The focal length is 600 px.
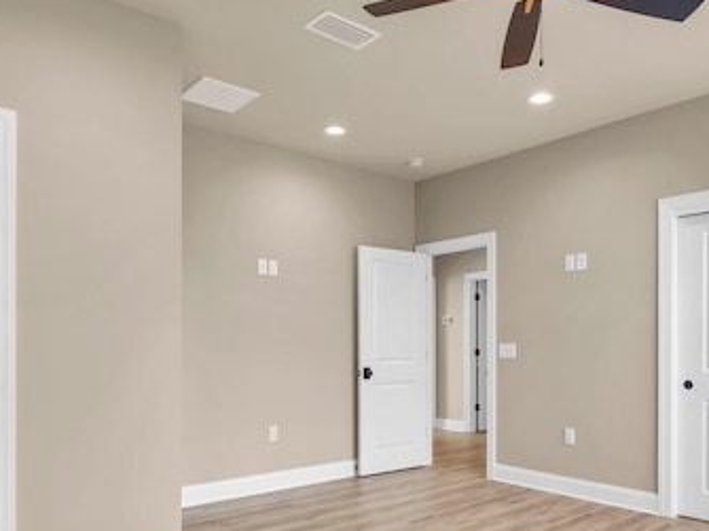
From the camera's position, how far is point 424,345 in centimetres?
567

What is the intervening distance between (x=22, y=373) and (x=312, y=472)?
2789 mm

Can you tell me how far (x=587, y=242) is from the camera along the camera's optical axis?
4.48 metres

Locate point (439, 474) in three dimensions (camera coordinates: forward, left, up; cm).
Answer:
(517, -77, -191)

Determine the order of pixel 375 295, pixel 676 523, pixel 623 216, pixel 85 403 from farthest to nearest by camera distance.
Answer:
pixel 375 295, pixel 623 216, pixel 676 523, pixel 85 403

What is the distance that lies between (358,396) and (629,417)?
2.28 meters

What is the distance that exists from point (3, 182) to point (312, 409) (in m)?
2.98

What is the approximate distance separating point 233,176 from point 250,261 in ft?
2.14

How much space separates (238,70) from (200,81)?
11.1 inches

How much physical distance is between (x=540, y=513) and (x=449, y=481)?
114cm

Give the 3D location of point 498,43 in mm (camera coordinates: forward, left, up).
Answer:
(3337, -781, 1157)

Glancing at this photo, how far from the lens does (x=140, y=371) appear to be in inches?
117

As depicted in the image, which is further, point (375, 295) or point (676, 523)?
point (375, 295)

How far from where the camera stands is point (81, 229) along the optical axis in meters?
2.90

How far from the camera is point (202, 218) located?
468 centimetres

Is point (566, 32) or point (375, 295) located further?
point (375, 295)

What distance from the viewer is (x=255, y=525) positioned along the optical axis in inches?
148

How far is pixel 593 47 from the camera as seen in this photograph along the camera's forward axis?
332 centimetres

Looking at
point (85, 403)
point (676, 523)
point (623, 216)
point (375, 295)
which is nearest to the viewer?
point (85, 403)

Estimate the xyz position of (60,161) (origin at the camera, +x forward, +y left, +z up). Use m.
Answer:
(2.89, 1.29, 0.43)

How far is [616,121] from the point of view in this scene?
4.38m

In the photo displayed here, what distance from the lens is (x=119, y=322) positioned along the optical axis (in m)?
2.95

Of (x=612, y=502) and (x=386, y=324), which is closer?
(x=612, y=502)
